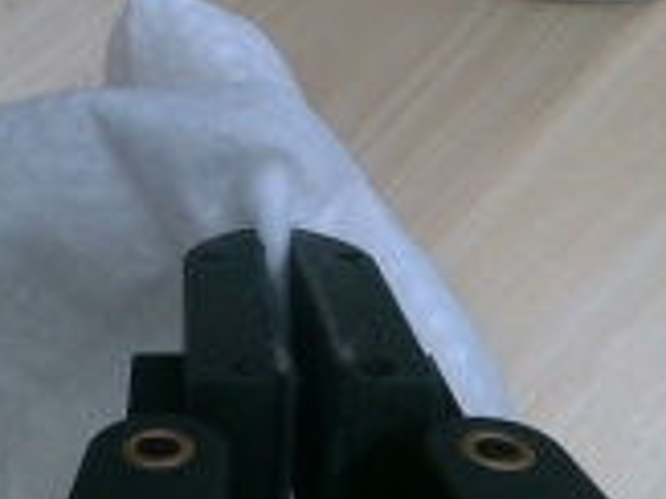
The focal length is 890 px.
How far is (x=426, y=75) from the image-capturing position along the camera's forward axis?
0.258 meters

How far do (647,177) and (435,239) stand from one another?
0.215 ft

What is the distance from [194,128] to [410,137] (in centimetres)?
13.0

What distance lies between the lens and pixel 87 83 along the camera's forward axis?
0.235 metres

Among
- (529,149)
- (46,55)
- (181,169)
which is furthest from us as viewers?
(529,149)

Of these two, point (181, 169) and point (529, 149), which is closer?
point (181, 169)

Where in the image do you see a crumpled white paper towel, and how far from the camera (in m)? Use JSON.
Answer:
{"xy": [22, 247], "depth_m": 0.139}

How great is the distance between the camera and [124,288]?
146 millimetres

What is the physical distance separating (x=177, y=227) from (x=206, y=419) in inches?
2.41

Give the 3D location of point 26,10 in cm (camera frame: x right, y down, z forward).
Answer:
(-8.6, -6.7, 23.9)

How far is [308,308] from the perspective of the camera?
0.302 feet

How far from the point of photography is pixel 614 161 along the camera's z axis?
261 millimetres

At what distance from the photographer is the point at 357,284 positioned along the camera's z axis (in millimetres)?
94

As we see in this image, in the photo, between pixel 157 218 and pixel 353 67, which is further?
pixel 353 67

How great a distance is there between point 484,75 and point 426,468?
0.203 metres

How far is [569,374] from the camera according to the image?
237 mm

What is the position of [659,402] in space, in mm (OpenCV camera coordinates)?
(81, 39, 240)

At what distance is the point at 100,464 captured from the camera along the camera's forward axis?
0.218 ft
